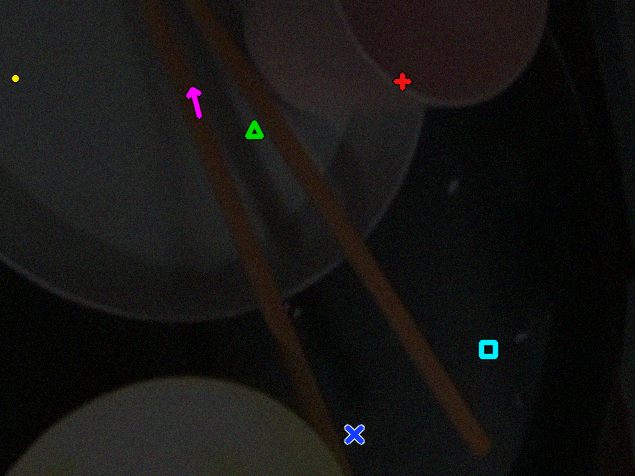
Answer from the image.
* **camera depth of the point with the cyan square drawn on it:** 37.3 cm.
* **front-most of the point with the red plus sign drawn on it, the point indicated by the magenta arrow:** The point with the red plus sign drawn on it.
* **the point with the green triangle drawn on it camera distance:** 33.3 cm.
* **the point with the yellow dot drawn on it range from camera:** 29.8 cm.
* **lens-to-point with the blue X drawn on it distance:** 34.7 cm.
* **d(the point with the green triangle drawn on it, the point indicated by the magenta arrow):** 3.0 cm.
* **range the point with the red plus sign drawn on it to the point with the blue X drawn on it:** 14.5 cm.
